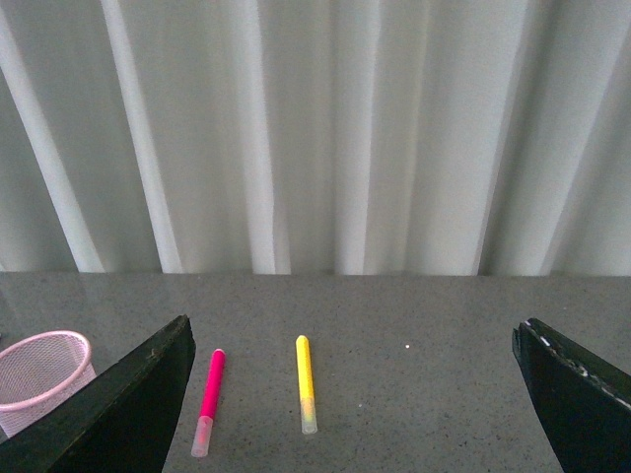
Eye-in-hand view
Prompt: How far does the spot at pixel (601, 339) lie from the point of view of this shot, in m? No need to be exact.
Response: 0.51 meters

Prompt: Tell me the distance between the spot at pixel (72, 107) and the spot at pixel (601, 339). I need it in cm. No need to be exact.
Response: 78 centimeters

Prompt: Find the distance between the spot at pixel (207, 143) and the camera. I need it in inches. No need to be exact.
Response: 23 inches

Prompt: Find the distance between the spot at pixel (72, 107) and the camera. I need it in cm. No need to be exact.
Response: 54 centimeters

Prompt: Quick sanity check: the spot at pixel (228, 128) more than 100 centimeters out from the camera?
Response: no

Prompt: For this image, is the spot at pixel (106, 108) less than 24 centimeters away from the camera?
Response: no

